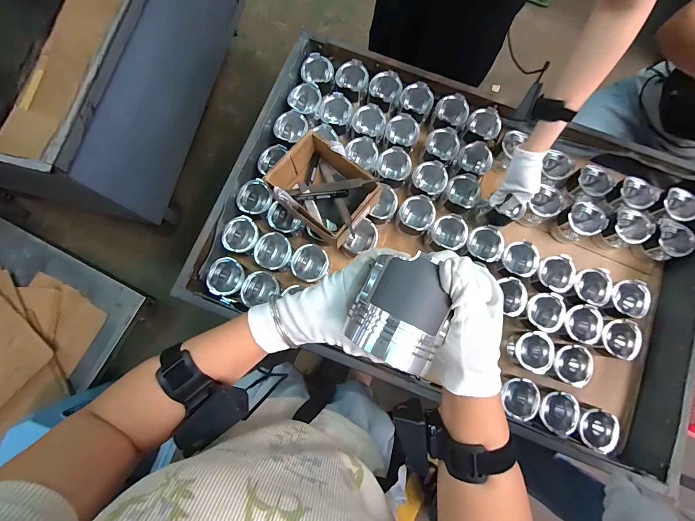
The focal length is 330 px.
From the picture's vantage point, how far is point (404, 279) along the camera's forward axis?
262 mm

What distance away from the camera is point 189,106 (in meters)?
1.223

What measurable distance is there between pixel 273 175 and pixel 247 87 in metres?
1.156

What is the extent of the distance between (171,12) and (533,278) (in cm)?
127.9

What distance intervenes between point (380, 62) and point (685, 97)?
75.9 cm

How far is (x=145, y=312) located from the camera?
1.297m

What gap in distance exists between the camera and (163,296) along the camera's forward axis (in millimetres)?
1341

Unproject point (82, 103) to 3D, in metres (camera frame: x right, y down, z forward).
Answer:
(-0.630, -0.373, 0.787)

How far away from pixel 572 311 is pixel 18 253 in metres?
1.706

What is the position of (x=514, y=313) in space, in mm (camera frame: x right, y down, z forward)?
(379, 120, 752)

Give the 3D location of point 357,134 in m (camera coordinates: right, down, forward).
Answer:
(0.025, -0.308, 0.811)

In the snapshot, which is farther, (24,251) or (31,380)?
(24,251)

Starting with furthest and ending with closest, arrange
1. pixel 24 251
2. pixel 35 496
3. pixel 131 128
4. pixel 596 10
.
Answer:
pixel 24 251
pixel 131 128
pixel 596 10
pixel 35 496

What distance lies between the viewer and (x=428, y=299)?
0.260 metres

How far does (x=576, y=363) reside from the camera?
2.443 ft

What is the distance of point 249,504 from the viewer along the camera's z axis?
23.8 centimetres

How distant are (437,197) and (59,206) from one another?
155.5 cm

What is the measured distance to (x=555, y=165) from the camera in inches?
32.84

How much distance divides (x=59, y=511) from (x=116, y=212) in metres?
1.450

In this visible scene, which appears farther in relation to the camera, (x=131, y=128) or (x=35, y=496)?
(x=131, y=128)

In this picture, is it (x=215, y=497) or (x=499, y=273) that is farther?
(x=499, y=273)

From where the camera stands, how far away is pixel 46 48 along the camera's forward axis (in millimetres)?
1294

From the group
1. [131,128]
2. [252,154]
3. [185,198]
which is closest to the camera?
[252,154]
